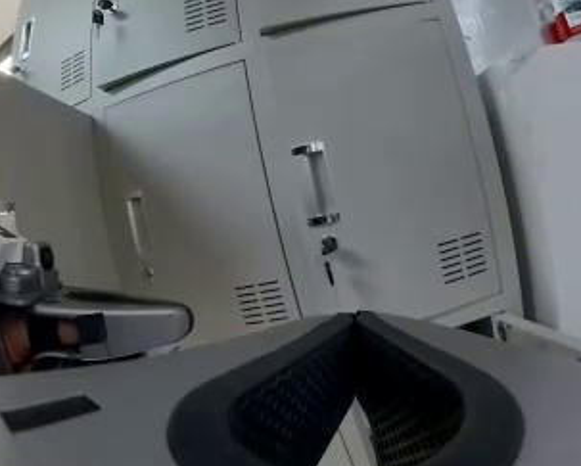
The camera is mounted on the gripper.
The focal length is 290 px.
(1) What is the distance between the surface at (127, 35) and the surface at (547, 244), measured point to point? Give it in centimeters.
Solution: Estimated: 72.1 cm.
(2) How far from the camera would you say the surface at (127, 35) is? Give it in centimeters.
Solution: I'd estimate 40.4 cm.
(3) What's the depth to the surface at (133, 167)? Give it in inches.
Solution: The camera is 17.6 in from the surface at (133, 167).
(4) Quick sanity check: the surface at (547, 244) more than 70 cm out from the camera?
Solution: nope
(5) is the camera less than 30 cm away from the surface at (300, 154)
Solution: nope
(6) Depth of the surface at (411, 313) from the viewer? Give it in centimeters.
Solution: Roughly 38.4 cm.
